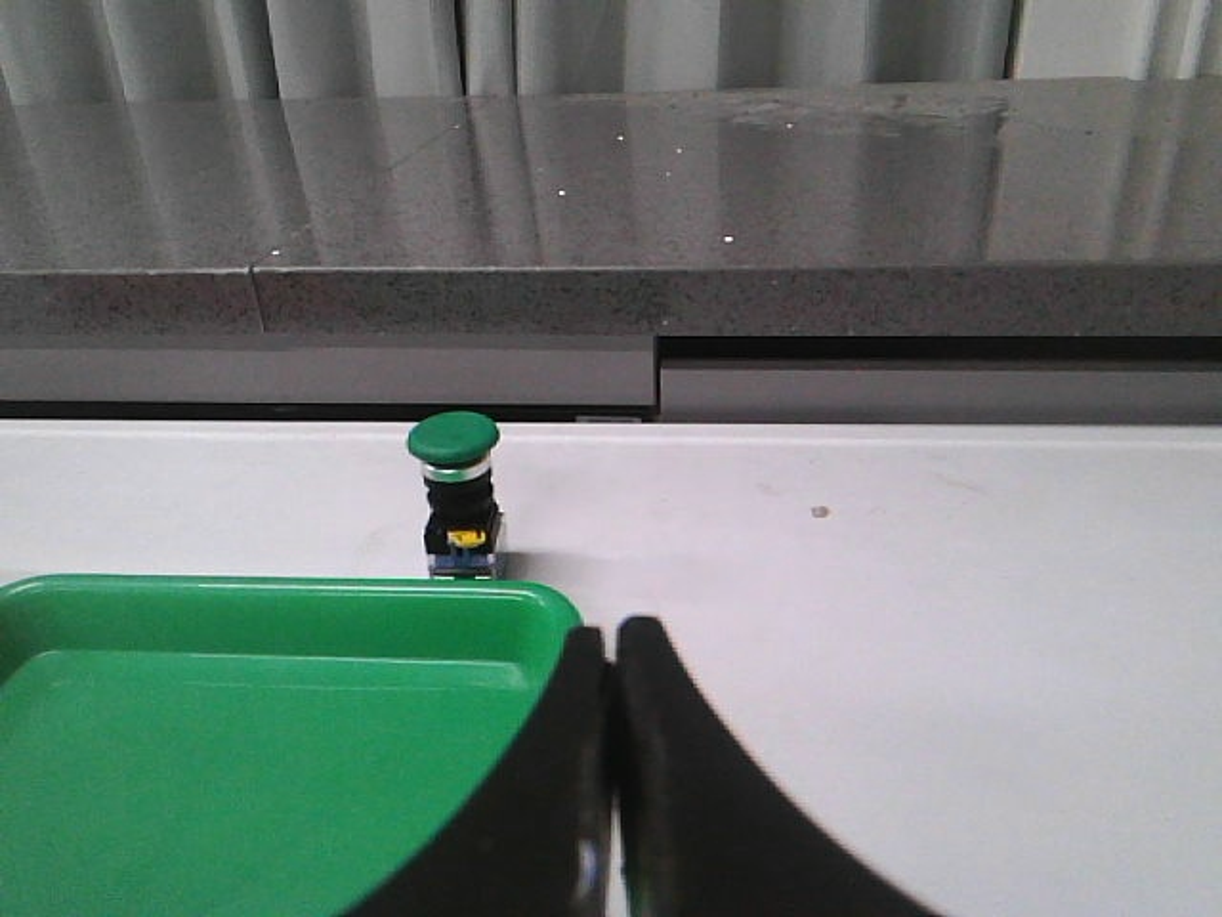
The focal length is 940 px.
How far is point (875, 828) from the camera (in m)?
0.304
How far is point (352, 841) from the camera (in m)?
0.305
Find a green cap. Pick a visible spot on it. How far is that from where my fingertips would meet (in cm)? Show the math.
Where the fingertips would meet: at (629, 694), depth ≈ 11.7 cm
Green cap: at (455, 438), depth ≈ 39.0 cm
Forward = object depth - fingertip depth = 39.0 - 11.7 = 27.3 cm
Right of the fingertips ≈ -6.5 cm
Down from the fingertips ≈ -3.1 cm
Total distance = √(forward² + right² + down²) = √(27.3² + (-6.5)² + (-3.1)²) = 28.2 cm
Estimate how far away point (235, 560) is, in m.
0.452
